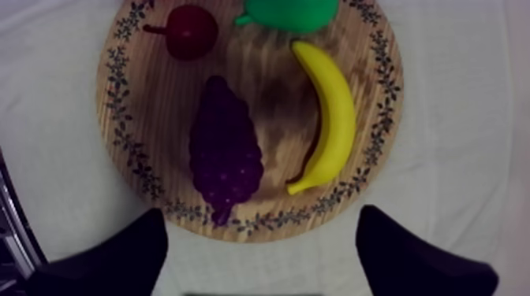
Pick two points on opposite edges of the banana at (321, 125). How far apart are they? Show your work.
Physical span ≈ 12.2 cm
Edges: (320, 184), (324, 53)
Span in pixels = √((324 − 320)² + (184 − 53)²) = 131 px
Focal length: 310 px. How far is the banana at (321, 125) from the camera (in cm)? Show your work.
Depth = focal length × physical span ÷ span in pixels = 310 × 12.2 ÷ 131 = 28.9 cm
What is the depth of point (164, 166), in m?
0.271
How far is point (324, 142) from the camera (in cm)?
27.6
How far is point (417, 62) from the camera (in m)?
0.301
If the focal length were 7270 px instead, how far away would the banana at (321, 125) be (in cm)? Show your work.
Depth = focal length × physical span ÷ span in pixels = 7270 × 12.2 ÷ 131 = 677.1 cm
